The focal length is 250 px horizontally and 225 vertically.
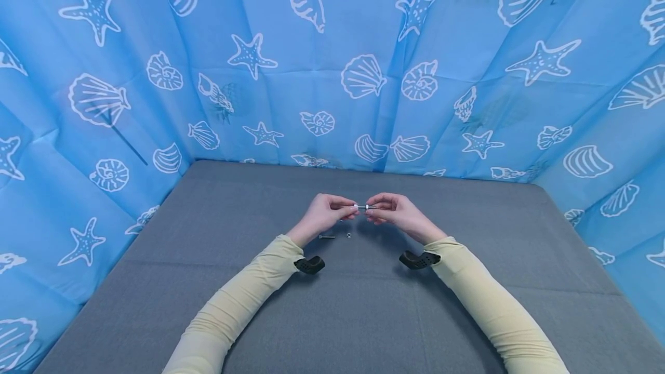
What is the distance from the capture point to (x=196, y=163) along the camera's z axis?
746 mm

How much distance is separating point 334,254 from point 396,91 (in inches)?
15.64

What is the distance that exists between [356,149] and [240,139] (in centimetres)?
31.6

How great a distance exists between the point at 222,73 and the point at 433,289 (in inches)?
25.99

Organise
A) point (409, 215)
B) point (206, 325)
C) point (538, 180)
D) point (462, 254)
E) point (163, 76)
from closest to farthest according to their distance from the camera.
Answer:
point (206, 325)
point (462, 254)
point (409, 215)
point (163, 76)
point (538, 180)

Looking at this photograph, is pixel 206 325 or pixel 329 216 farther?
pixel 329 216

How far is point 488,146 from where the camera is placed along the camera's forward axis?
1.982ft

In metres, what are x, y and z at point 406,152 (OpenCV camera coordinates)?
(0.201, -0.095, 0.635)

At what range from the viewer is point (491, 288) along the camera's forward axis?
36.8 cm

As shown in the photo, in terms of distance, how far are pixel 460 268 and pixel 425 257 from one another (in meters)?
0.057

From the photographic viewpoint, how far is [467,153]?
631 millimetres

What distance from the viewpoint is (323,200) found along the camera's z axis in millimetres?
479

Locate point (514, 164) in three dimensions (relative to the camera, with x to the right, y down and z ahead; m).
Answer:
(0.483, -0.062, 0.638)

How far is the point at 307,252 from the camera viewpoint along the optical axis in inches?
20.73

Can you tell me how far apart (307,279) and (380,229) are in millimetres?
208

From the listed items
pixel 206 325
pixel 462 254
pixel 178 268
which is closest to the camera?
pixel 206 325

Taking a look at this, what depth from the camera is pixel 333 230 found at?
1.870ft

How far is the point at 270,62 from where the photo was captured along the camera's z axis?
19.07 inches

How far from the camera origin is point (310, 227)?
0.440m

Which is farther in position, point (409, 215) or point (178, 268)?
point (178, 268)

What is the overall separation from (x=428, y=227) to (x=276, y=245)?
26.7 cm

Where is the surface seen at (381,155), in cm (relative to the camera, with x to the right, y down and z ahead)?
(14.2, -8.9, 65.3)
